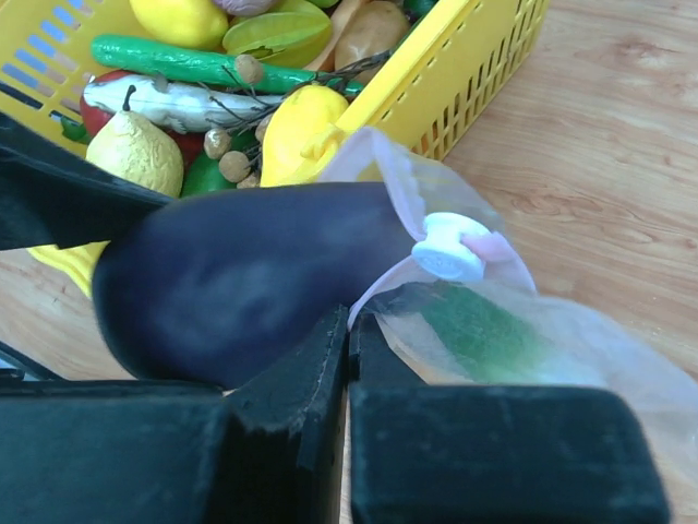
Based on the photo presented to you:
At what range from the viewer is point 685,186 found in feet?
1.370

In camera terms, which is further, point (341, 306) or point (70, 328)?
point (70, 328)

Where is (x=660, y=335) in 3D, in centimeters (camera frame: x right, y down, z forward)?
(27.3, 6.5, 39.5)

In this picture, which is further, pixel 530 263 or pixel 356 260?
pixel 530 263

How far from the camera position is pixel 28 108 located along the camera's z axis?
417 mm

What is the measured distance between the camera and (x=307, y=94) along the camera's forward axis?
0.329 m

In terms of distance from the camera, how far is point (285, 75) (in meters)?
0.392

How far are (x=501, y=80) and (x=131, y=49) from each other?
0.342 metres

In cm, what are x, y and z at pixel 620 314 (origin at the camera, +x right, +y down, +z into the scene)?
(24.4, 4.8, 40.8)

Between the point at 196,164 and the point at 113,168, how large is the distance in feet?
0.213

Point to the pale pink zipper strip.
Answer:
(408, 185)

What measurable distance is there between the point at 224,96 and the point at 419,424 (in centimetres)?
39.5

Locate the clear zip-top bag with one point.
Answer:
(588, 371)

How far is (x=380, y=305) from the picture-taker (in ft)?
0.491

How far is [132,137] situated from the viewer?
34.7cm

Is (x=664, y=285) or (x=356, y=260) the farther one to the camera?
(x=664, y=285)

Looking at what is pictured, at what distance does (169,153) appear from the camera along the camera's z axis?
0.369m

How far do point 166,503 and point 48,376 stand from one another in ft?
2.098

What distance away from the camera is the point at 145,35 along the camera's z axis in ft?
1.417
